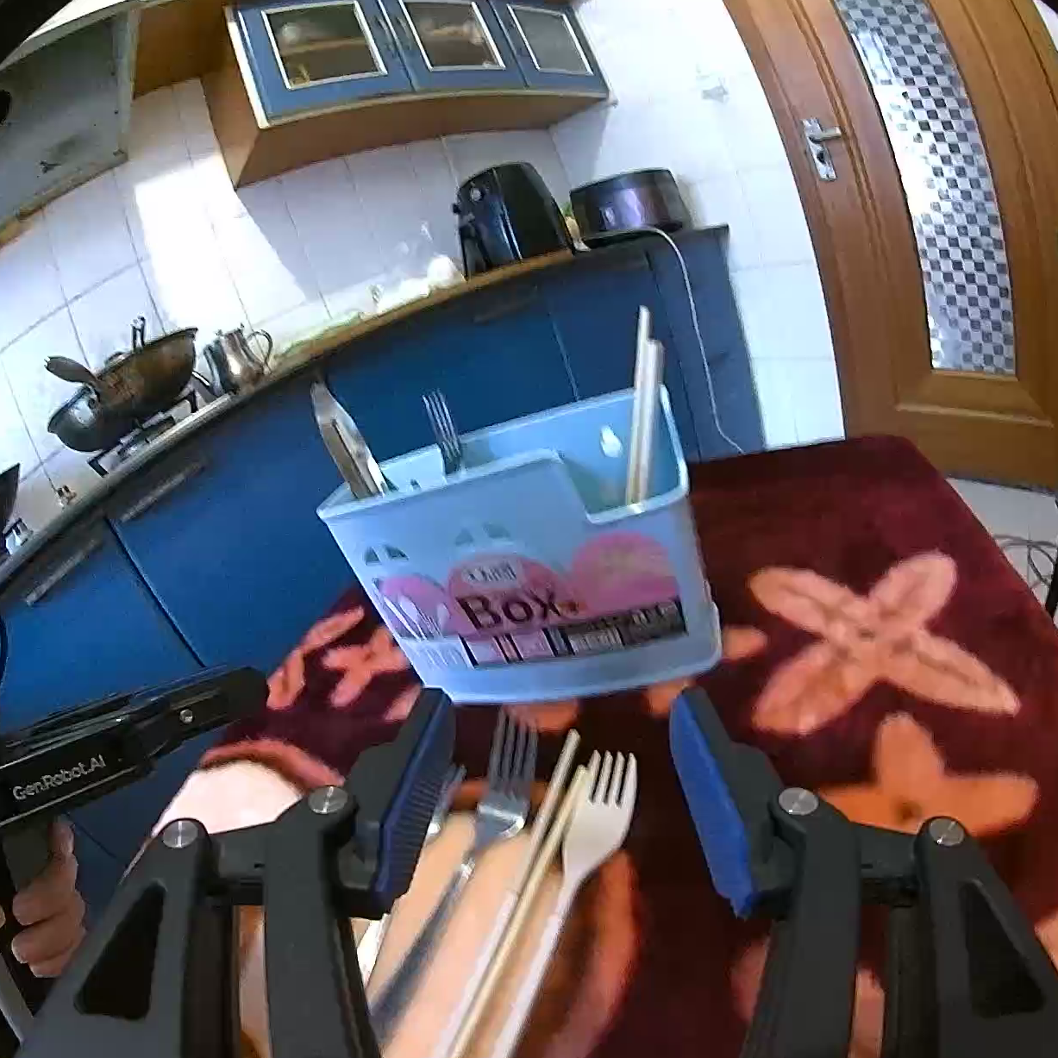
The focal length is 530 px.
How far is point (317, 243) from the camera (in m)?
1.041
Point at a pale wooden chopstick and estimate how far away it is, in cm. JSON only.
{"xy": [579, 786], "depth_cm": 22.6}
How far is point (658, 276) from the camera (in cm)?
115.2
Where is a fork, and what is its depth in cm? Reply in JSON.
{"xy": [503, 810], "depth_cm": 22.8}
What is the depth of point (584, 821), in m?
0.209
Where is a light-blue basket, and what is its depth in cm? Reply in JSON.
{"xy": [516, 579], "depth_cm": 25.6}
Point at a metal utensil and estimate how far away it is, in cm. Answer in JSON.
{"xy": [368, 949], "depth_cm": 17.6}
